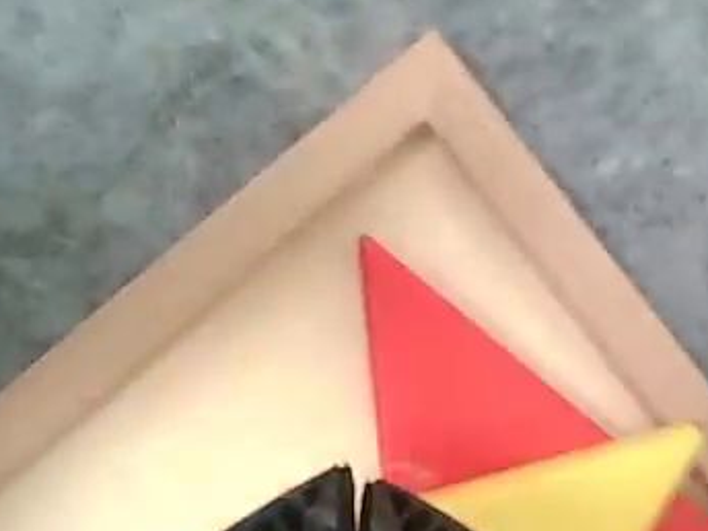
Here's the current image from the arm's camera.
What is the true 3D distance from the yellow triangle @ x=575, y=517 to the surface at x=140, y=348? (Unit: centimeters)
7.2 cm

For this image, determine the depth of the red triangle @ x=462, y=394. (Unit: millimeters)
152 mm

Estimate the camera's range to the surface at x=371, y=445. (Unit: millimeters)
155 mm

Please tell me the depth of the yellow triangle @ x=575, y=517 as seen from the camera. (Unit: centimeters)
14.2 cm

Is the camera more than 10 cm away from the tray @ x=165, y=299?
yes

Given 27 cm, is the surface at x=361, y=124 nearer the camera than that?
yes

